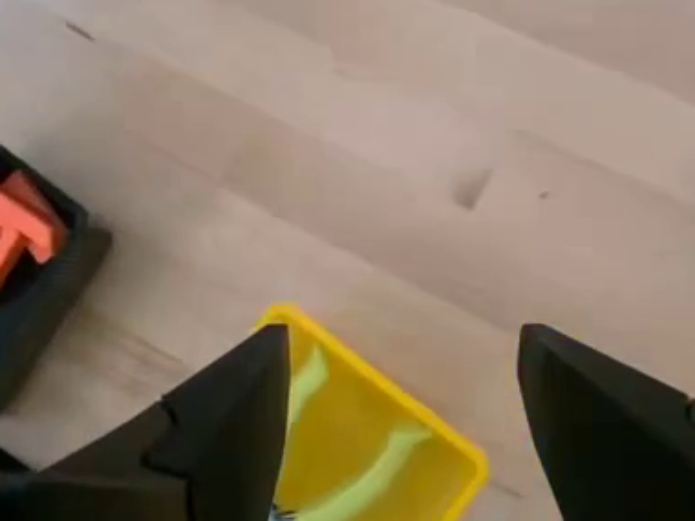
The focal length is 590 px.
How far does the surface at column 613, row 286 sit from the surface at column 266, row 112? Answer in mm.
About 199 millimetres, straight-line.
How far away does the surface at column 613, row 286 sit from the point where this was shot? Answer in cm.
About 28.2 centimetres.
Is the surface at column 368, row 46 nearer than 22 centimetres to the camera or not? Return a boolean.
false
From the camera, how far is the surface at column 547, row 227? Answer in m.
0.290 metres.
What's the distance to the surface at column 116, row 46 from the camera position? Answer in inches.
I'd estimate 13.6 inches.
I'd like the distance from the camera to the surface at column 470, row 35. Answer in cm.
The surface at column 470, row 35 sits about 30.6 centimetres away.
